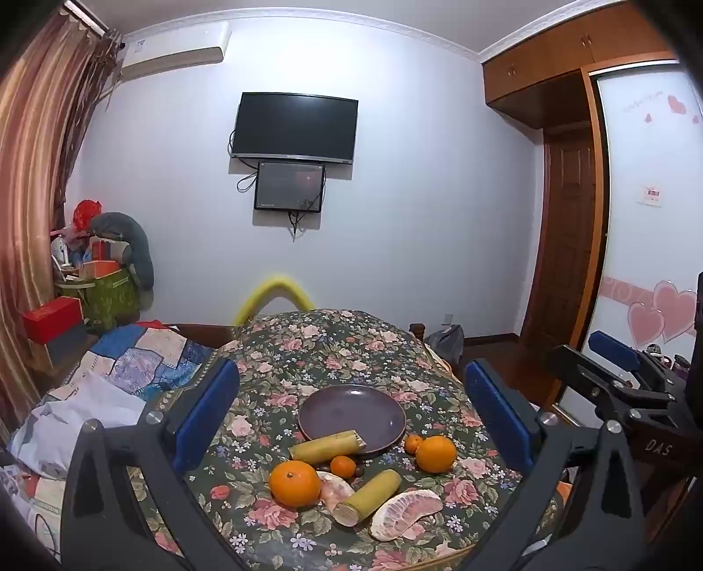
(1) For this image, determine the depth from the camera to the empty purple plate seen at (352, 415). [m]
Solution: 0.473
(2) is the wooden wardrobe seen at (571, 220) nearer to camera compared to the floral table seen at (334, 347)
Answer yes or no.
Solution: no
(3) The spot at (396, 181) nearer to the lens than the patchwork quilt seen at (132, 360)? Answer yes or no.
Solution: no
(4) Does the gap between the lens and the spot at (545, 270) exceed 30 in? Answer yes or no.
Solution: yes
